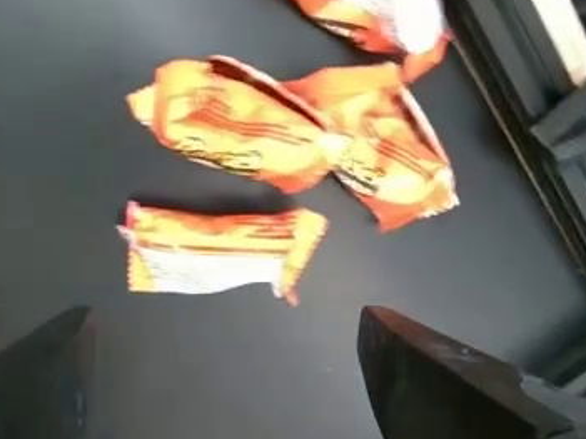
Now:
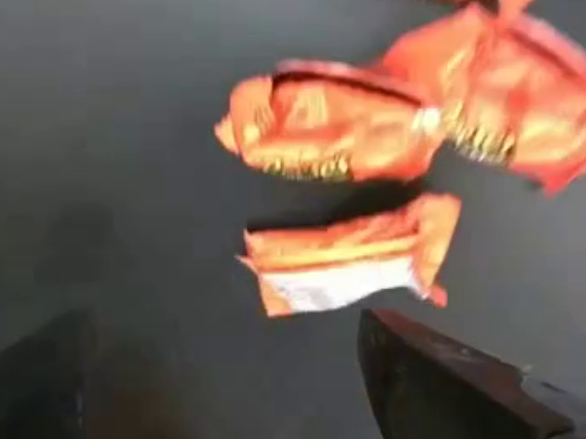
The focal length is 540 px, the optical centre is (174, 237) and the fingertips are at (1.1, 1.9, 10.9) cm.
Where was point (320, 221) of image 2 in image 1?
[203, 210]
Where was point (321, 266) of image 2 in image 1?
[202, 251]
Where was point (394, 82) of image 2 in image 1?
[309, 104]
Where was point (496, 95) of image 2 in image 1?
[374, 140]
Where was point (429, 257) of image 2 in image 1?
[293, 262]
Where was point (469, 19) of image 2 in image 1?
[384, 71]
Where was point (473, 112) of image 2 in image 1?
[357, 147]
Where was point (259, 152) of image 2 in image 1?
[179, 129]
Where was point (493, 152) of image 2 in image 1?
[364, 184]
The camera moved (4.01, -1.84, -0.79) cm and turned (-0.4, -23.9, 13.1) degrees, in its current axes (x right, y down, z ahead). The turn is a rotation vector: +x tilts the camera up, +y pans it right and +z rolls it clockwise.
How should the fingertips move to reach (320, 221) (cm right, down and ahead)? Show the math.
In image 1: (203, 210)
Lens distortion: small
With the camera's turn undone = (203, 210) rotated by (0.4, 23.9, -13.1) degrees = (438, 168)
Parallax in x = 438 - 320 = 118 px
Pixels from centre = 438 - 174 = 264 px
Depth = (focal length * move right - pixels from centre * move ahead) / parallax = (540 * 4.01 - 264 * (-0.79)) / 118 = (2165.4 - (-208.56)) / 118 = 2373.96 / 118 = 20.1 cm
Right of the camera = (x - centre x) * depth / focal length = (320 - 174) * 20.1 / 540 = 5.4 cm
Down from the camera = (y - centre y) * depth / focal length = (221 - 237) * 20.1 / 540 = -0.6 cm
Offset = (right, down, depth) - fingertips = (5.4, -0.6, 20.1) - (1.1, 1.9, 10.9) = (4.3, -2.5, 9.2) cm
Would closing now pinch that exact spot? no
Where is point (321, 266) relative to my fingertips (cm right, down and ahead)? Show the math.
In image 1: (202, 251)
Lens distortion: small
With the camera's turn undone = (202, 251) rotated by (0.4, 23.9, -13.1) degrees = (448, 213)
Parallax in x = 448 - 321 = 127 px
Pixels from centre = 448 - 174 = 274 px
Depth = (focal length * move right - pixels from centre * move ahead) / parallax = (540 * 4.01 - 274 * (-0.79)) / 127 = (2165.4 - (-216.46)) / 127 = 2381.86 / 127 = 18.8 cm
Right of the camera = (x - centre x) * depth / focal length = (321 - 174) * 18.8 / 540 = 5.1 cm
Down from the camera = (y - centre y) * depth / focal length = (266 - 237) * 18.8 / 540 = 1.0 cm
Offset = (right, down, depth) - fingertips = (5.1, 1.0, 18.8) - (1.1, 1.9, 10.9) = (4.0, -0.9, 7.9) cm
Would closing now pinch that exact spot? no
